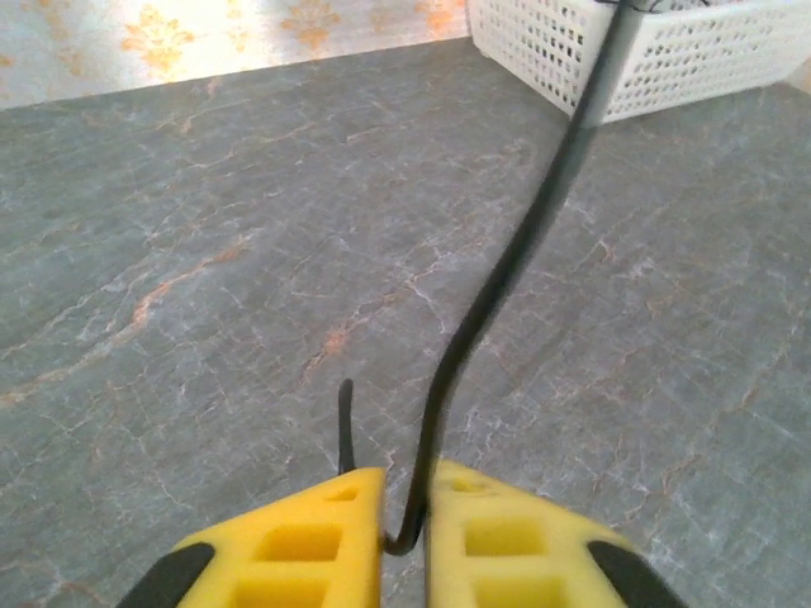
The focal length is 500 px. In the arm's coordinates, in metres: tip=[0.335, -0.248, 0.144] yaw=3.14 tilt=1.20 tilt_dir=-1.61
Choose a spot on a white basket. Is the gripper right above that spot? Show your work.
White basket: at (697, 51)
Going straight down, the gripper lands: below the image
Error right in the image ≈ 0.237 m
Error up in the image ≈ 0.375 m
Image right, in the arm's axes = (cos(yaw), sin(yaw)) = (cos(3.14), sin(3.14)) = (-1.000, 0.002)
Image up, in the arm's axes = (-sin(yaw), cos(yaw)) = (-0.002, -1.000)
Move = error right * image right + error up * image up = 0.237 * (-1.000, 0.002) + 0.375 * (-0.002, -1.000) = (-0.238, -0.375) m
New position = tip + move = (0.335, -0.248) + (-0.238, -0.375) = (0.097, -0.623) m
Distance to move = sqrt((-0.238)^2 + (-0.375)^2) = 0.444 m
Lined up (within 0.02 m)? 0.444 >= 0.02, so no
